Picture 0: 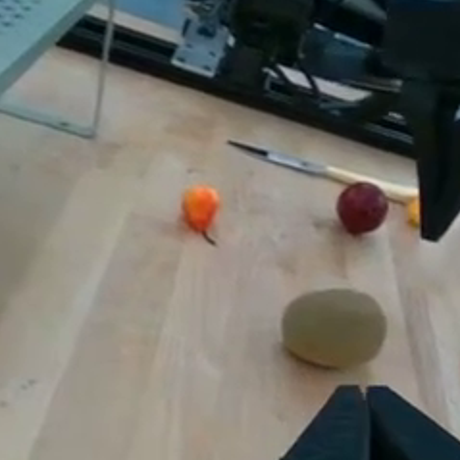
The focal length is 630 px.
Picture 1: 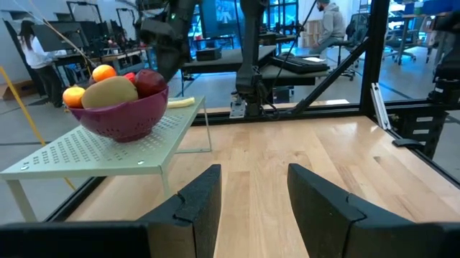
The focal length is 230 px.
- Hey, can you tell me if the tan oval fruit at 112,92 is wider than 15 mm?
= Yes.
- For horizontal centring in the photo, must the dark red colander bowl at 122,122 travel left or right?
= right
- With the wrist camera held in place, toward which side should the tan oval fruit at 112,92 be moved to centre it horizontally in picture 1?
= right
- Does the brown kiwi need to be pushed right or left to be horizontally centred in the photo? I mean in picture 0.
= left
